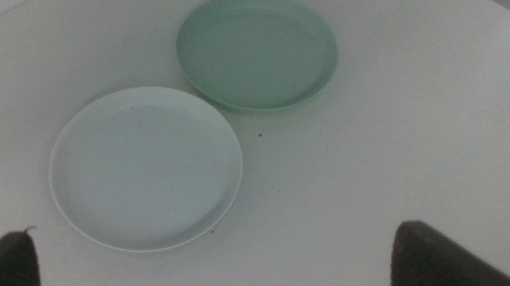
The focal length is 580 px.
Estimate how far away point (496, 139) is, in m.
0.596
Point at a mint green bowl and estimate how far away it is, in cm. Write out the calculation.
Position in the image: (256, 49)
Edges: (177, 51), (336, 51)
Span in pixels = 336 − 177 = 159 px
Physical span ≈ 18.1 cm
Distance from the camera = focal length × physical span ÷ span in pixels = 580 × 18.1 ÷ 159 = 66.0 cm
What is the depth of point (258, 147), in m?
0.592
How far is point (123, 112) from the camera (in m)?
0.611
